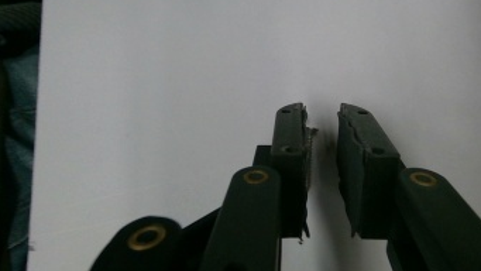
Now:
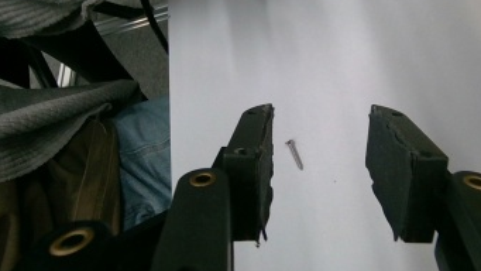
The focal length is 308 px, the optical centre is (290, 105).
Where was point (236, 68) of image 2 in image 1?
out of view
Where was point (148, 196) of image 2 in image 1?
hidden
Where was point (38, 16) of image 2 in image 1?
out of view
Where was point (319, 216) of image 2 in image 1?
out of view
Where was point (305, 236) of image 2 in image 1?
out of view
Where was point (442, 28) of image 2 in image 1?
out of view
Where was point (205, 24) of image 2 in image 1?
out of view
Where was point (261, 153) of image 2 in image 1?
on the gripper
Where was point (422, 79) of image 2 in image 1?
out of view
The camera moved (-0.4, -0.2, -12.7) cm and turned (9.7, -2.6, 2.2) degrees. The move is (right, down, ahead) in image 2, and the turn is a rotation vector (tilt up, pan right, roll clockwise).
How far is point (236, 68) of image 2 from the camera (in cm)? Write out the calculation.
Match in image 1: out of view, so can't triangulate
Depth by eye ≈ 28.8 cm
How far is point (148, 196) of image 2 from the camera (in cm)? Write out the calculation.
Match in image 1: hidden, so can't triangulate
Depth by eye ≈ 36.3 cm
